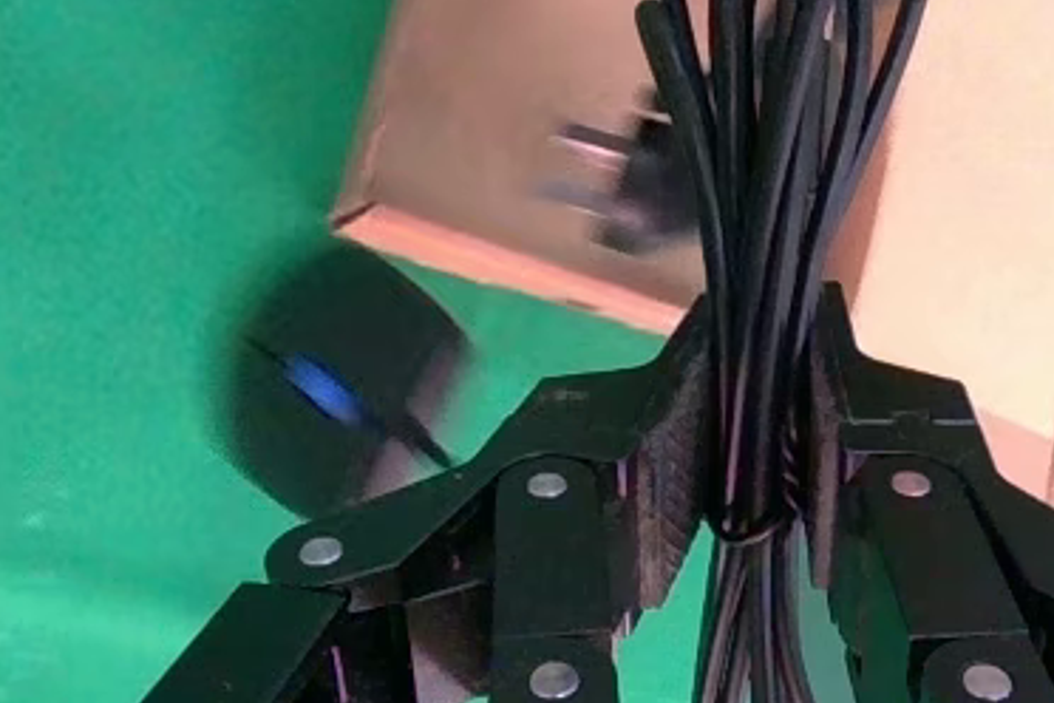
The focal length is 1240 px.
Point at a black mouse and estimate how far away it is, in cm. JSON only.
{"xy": [349, 355], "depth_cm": 41.9}
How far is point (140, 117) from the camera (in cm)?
39.5
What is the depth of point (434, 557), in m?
0.107
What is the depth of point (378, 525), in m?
0.108
